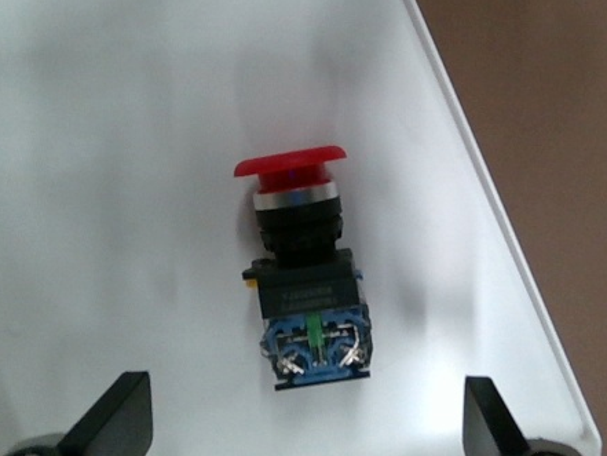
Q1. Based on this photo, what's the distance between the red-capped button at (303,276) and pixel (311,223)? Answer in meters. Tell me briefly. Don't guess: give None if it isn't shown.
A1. Best guess: 0.02 meters.

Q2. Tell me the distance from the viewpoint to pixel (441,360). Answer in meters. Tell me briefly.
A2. Depth: 0.21 meters.

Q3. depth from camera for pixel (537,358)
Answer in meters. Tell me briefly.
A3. 0.21 meters from the camera.

